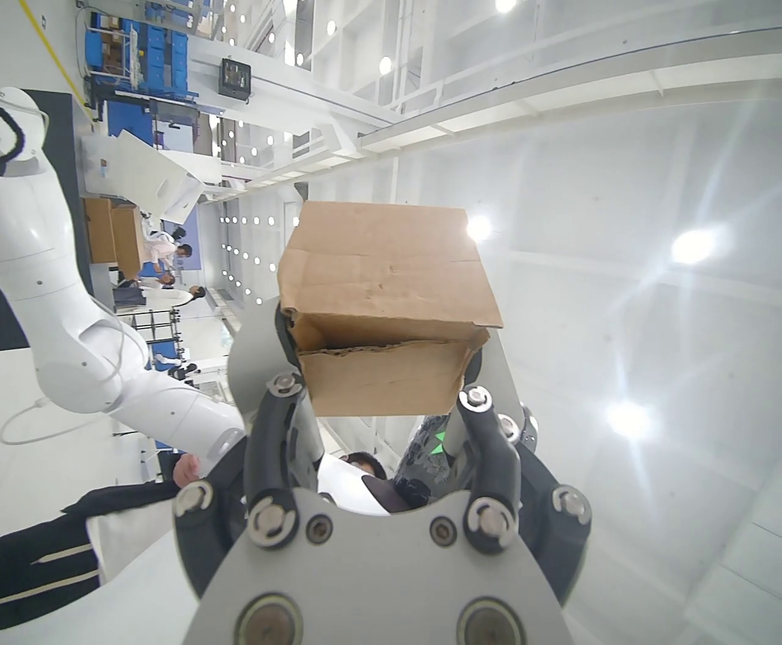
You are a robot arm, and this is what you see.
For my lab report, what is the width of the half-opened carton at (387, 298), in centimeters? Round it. 8
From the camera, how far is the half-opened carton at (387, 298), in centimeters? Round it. 10
